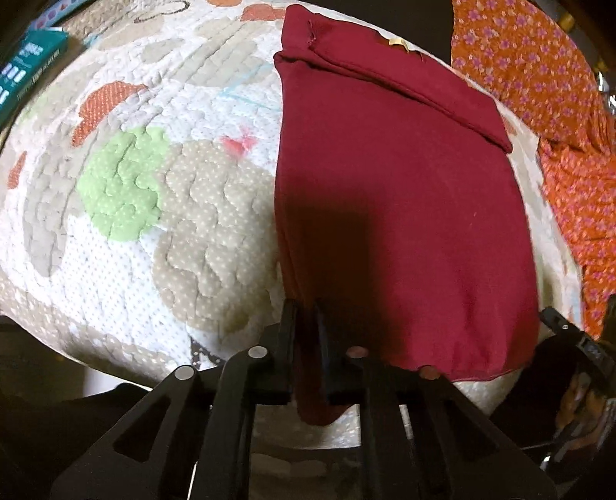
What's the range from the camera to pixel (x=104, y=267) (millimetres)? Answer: 128
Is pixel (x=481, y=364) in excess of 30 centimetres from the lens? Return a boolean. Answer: false
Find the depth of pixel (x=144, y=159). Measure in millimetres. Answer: 154
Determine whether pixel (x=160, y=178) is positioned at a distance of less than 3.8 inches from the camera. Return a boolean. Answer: false
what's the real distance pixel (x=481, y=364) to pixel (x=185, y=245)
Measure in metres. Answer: 0.277
